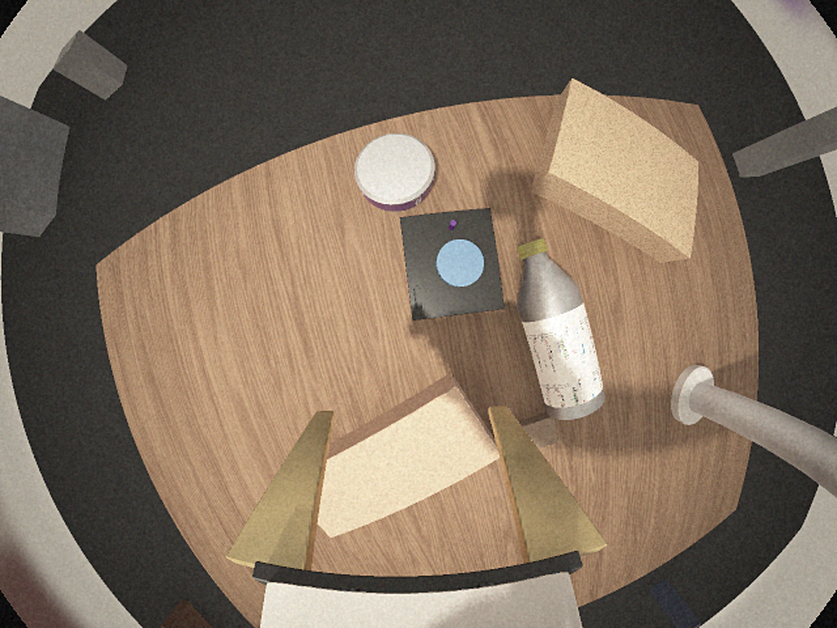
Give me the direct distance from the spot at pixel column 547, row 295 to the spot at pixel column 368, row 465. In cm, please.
24 centimetres
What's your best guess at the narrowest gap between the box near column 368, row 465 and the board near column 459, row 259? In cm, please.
6 centimetres
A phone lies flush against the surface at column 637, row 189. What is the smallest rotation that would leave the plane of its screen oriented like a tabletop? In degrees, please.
0°
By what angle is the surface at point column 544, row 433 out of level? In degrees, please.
0°
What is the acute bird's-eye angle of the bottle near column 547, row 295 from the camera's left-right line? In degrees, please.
71°
